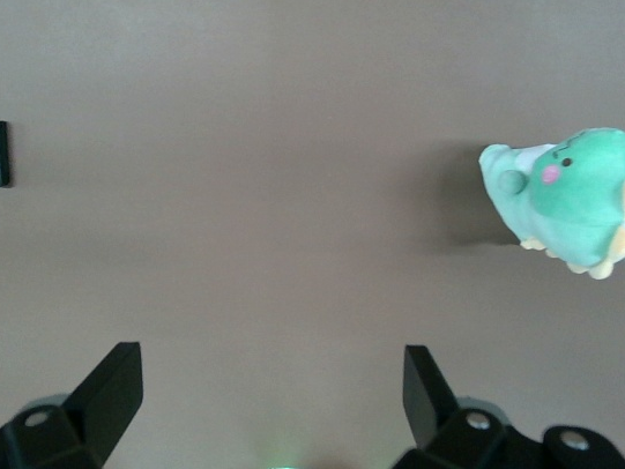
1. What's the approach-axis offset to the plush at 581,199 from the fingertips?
8.4 in
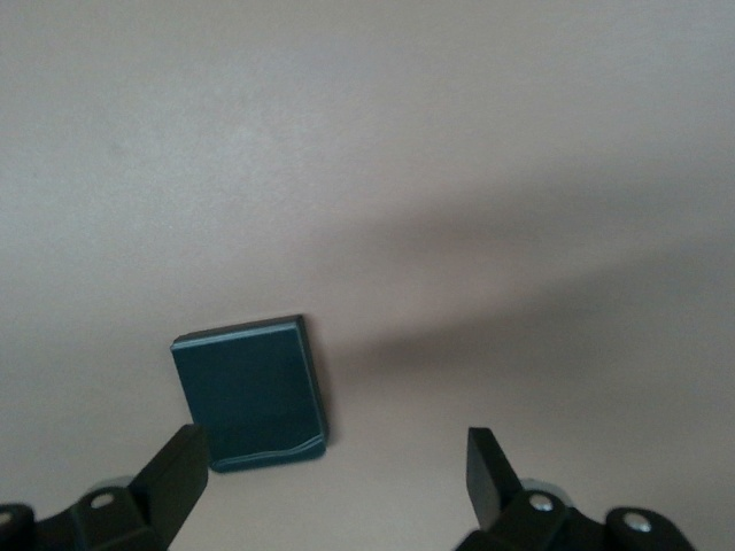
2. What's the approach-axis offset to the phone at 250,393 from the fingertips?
3.2 in
